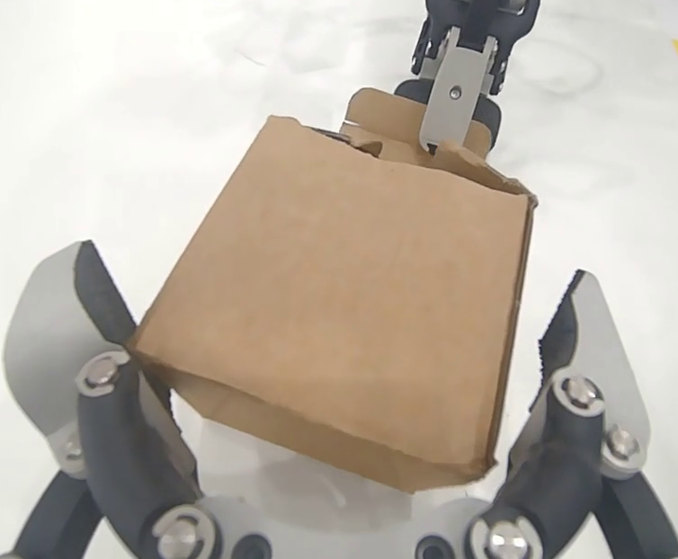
the depth at the point at column 486, row 196 in millimetres?
115 millimeters
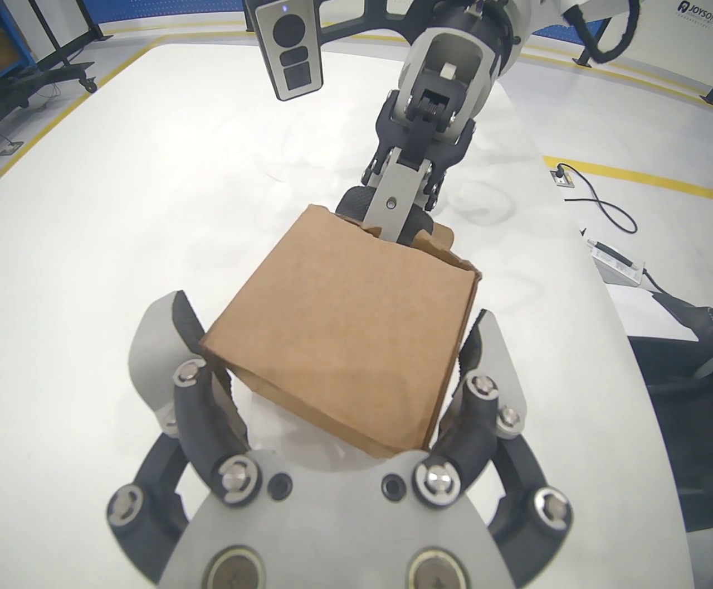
the depth at the point at column 599, row 164 in millimetres?
1340 millimeters
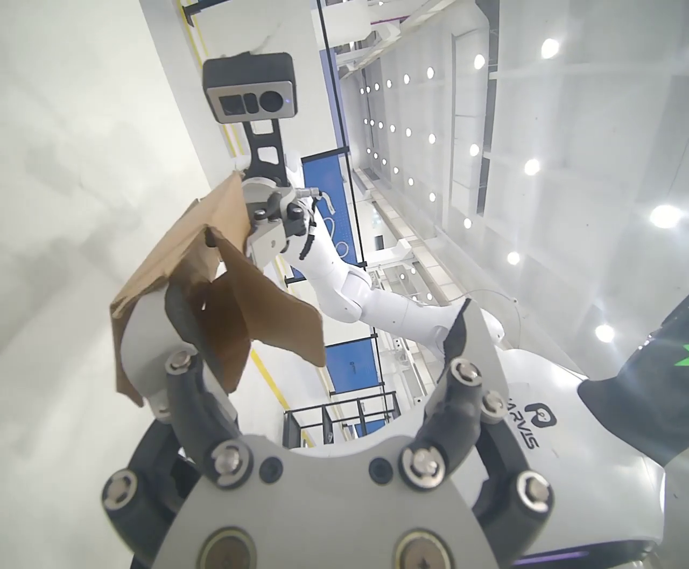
the depth at the point at column 470, row 410 in millimetres?
68 millimeters
